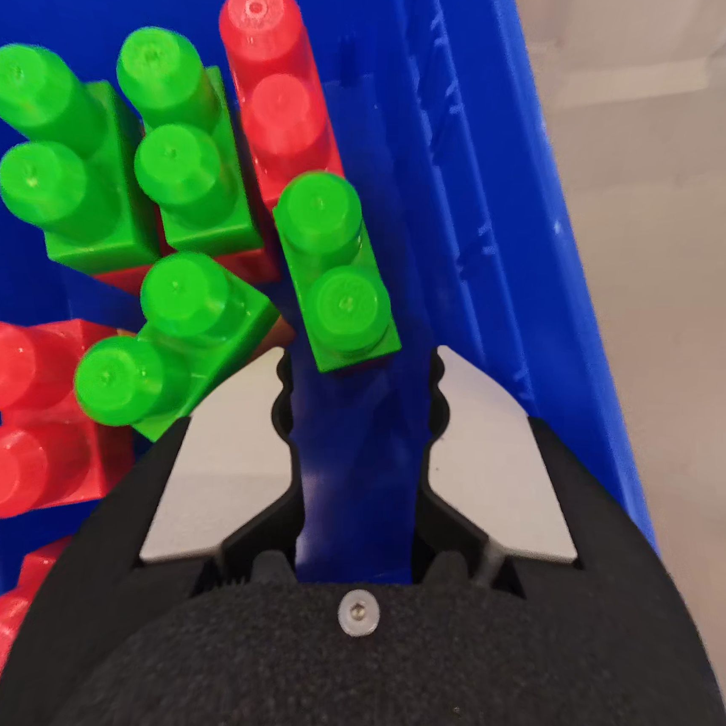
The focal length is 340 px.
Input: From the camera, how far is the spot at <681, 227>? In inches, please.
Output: Roughly 7.5 inches from the viewpoint.
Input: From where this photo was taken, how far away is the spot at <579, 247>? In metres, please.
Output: 0.189 metres.
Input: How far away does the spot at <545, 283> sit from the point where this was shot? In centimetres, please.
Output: The spot at <545, 283> sits about 8.8 centimetres away.
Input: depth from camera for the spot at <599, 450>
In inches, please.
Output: Roughly 3.2 inches.
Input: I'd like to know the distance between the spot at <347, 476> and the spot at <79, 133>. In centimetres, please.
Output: Around 17.3 centimetres, point to point.
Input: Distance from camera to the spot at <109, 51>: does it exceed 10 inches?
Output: no
